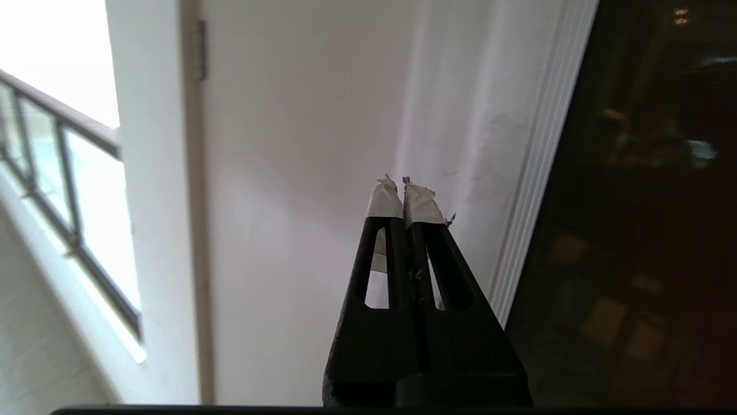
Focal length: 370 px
Depth reading at the spot at x=229, y=316? Measure in cm. Tell me briefly. Somewhere near 79.2 cm.
Camera-to-spot at x=450, y=85 range? Measure in cm. Tell me briefly. About 37.3 cm.
Find the distance between the spot at x=610, y=150 and the camera. Measure in cm. Tell me briefly. Roughly 31.4 cm from the viewpoint.
Could you tell me how far apart the spot at x=323, y=316 and the spot at x=229, y=316 really are? Measure in cm. Tell me briefly. That's roughly 30.7 cm.
